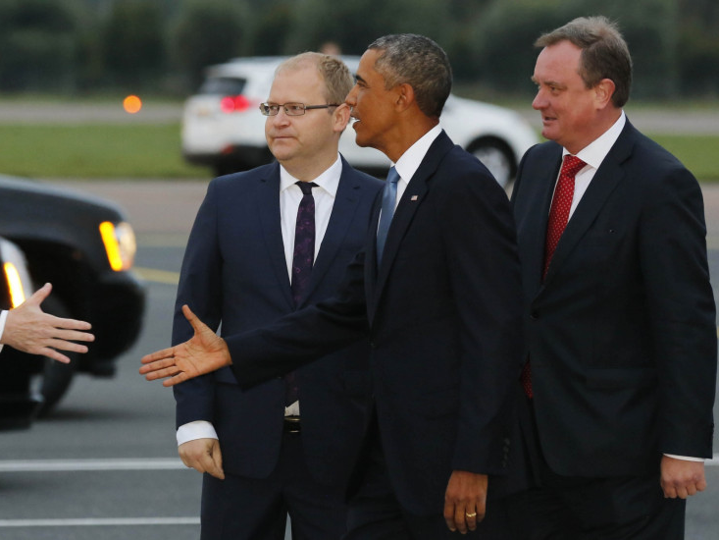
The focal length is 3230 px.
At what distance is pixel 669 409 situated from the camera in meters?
7.93

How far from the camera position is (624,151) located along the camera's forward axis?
324 inches

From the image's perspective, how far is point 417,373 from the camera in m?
7.75

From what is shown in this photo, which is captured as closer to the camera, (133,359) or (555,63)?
(555,63)

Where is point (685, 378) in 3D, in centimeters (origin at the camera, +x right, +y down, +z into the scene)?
(79, 26, 787)

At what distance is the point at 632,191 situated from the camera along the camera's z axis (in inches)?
317

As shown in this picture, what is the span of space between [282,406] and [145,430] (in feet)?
27.2

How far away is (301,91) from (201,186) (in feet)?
135

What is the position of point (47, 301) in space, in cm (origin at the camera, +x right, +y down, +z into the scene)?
(-169, 17, 1747)

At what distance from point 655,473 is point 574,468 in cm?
22

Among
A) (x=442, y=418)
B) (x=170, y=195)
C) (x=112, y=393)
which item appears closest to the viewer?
(x=442, y=418)

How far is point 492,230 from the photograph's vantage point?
24.7 ft

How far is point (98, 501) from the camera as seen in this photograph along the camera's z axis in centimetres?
1402

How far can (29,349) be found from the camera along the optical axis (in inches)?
371

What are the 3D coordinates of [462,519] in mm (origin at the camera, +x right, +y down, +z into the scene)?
(243, 588, 7609)

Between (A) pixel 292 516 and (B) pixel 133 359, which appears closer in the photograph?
(A) pixel 292 516

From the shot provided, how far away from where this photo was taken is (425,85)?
308 inches

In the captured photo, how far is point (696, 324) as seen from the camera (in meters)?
7.88

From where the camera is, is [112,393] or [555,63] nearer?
[555,63]

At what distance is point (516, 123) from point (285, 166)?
38.0m

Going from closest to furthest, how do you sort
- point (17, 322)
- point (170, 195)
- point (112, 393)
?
point (17, 322)
point (112, 393)
point (170, 195)

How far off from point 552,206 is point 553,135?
0.22 m

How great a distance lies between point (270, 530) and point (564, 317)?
3.86ft
